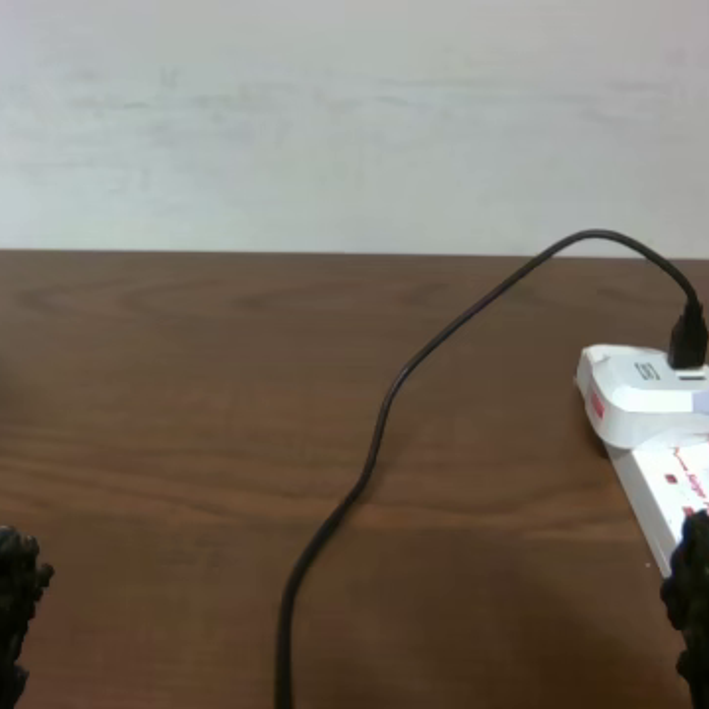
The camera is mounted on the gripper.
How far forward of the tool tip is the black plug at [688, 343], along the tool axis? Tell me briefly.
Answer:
0.23 meters ahead.
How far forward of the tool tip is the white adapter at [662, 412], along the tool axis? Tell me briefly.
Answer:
0.21 meters ahead.
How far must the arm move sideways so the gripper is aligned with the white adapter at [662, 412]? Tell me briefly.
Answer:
Around 0.16 meters right.
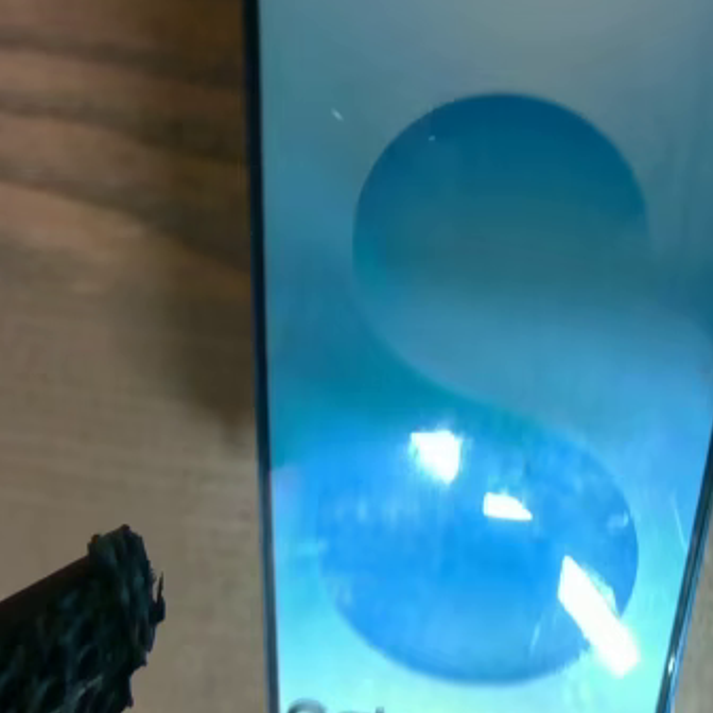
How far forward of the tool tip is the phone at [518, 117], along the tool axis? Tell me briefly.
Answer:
0.03 meters ahead.
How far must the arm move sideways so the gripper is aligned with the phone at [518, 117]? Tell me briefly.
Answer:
Around 0.01 meters right.
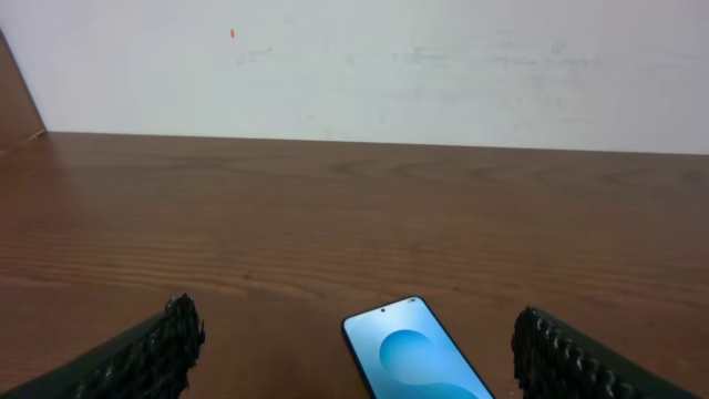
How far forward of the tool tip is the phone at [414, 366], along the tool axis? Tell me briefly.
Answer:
0.11 meters ahead.
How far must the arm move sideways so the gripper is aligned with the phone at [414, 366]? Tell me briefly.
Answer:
Around 0.04 meters right.
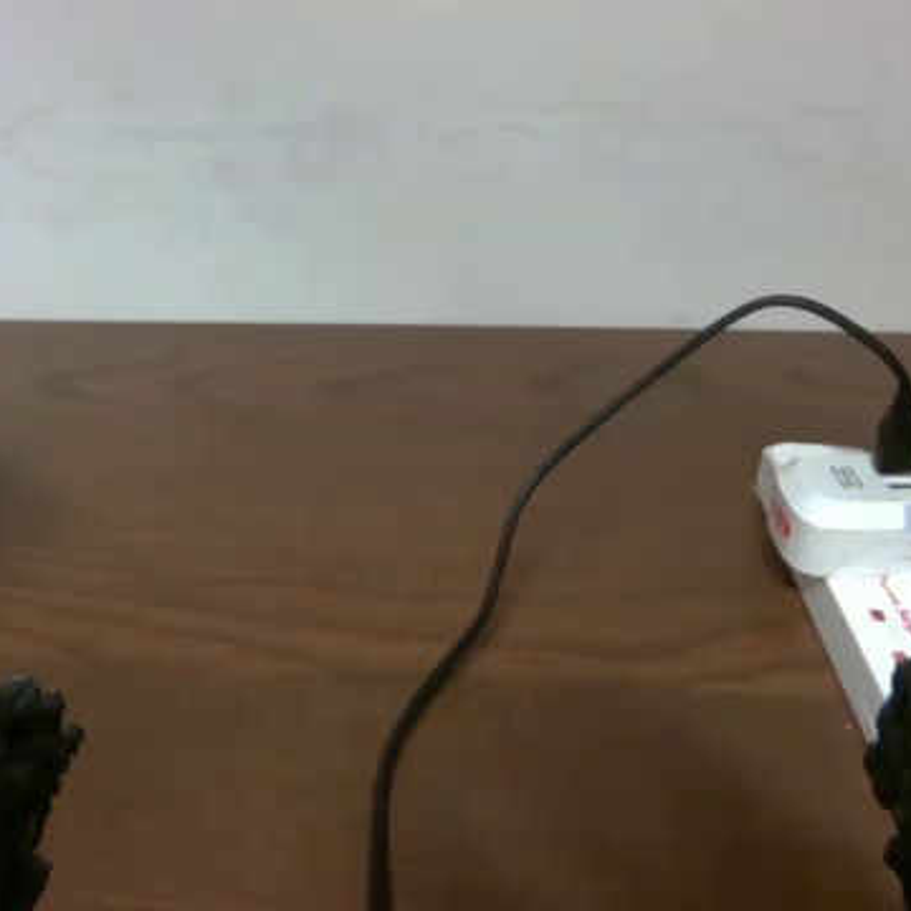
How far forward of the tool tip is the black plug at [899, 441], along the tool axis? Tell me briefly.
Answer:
0.23 meters ahead.
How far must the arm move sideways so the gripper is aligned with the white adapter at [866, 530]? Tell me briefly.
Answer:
Around 0.16 meters right.
